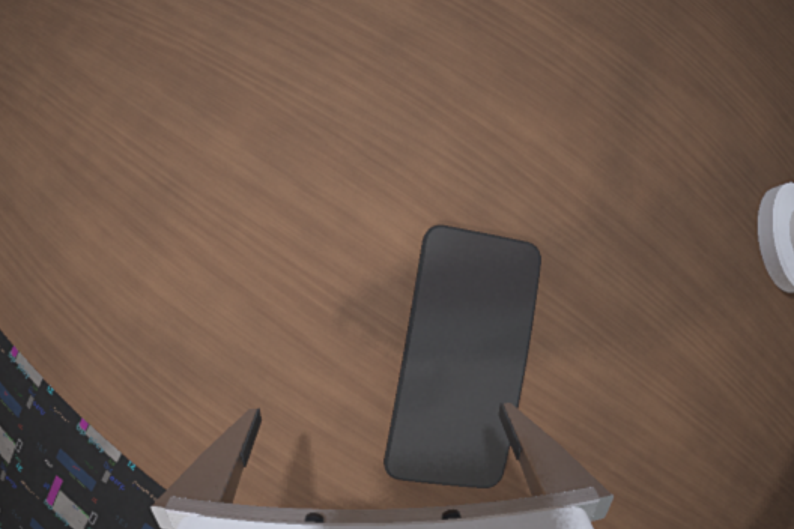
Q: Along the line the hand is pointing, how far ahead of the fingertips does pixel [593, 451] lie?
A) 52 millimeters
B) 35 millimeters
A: A) 52 millimeters
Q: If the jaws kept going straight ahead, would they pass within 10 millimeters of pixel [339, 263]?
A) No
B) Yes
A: A) No
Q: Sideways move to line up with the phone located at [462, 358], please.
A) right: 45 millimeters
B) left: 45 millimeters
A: A) right: 45 millimeters
